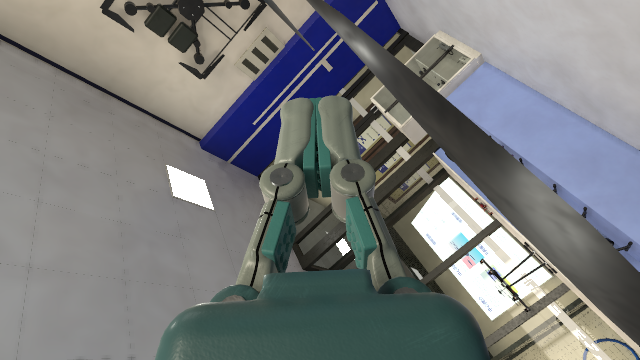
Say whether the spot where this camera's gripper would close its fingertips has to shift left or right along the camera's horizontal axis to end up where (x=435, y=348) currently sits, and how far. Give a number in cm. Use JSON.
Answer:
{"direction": "right", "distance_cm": 1.9}

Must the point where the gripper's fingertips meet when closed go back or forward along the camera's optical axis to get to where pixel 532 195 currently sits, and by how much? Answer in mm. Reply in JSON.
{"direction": "forward", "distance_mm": 49}

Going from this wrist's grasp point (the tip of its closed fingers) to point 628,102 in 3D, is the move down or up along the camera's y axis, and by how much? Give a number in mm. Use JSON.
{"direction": "up", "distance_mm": 511}

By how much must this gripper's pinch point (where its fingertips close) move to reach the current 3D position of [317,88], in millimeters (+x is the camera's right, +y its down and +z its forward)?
(-38, -1413, 5214)

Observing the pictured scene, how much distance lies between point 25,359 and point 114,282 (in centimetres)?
71.8

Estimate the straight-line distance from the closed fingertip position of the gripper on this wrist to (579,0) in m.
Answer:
2.583

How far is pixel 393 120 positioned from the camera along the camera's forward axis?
3.956 m

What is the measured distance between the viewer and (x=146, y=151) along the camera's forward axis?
397.4 centimetres

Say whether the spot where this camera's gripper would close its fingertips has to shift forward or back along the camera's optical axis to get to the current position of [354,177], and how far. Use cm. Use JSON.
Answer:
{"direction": "back", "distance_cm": 2.6}

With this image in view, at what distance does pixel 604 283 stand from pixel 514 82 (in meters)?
3.870

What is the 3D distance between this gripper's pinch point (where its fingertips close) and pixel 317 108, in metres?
0.009

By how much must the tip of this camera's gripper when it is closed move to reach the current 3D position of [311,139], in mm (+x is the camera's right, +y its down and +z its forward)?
(-2, 4, -13)

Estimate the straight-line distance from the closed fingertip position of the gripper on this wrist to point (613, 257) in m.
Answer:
0.144

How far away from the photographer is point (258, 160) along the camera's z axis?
5776 millimetres

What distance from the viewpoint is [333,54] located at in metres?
5.057

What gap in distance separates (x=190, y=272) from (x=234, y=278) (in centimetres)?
53.0

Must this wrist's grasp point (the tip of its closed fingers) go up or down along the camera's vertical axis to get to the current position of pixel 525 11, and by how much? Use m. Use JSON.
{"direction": "up", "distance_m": 1.193}

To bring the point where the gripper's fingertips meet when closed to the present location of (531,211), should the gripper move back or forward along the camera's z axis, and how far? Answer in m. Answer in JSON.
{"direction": "forward", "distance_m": 0.059}

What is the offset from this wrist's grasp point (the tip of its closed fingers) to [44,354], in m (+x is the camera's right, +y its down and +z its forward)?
(-1.469, 0.947, 1.702)

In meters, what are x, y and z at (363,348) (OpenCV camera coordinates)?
(0.007, 0.027, 0.054)
